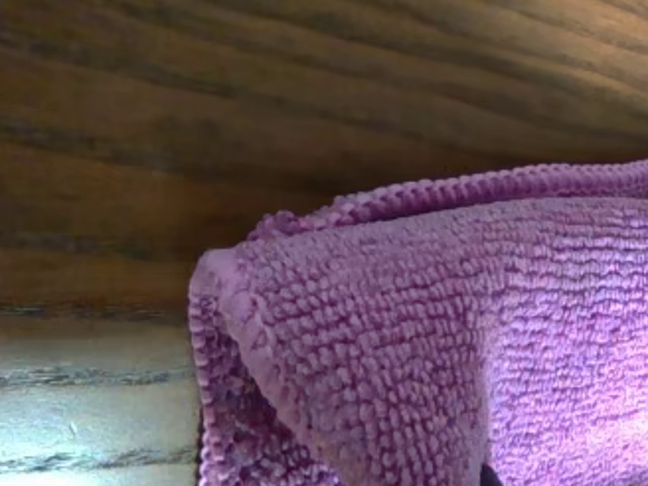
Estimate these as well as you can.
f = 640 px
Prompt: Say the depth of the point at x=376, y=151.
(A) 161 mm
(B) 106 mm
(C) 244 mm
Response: B

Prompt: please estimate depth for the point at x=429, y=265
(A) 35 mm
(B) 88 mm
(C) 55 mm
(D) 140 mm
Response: B

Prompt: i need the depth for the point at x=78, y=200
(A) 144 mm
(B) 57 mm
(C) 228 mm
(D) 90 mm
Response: D

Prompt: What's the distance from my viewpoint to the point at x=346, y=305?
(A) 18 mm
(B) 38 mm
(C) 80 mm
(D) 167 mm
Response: C

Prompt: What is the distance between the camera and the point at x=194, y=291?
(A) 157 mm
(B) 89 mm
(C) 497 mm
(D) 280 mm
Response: B

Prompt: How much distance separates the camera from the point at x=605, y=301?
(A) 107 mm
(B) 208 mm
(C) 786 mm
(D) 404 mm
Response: A

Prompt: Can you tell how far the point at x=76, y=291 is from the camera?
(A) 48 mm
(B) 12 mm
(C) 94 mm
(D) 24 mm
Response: C

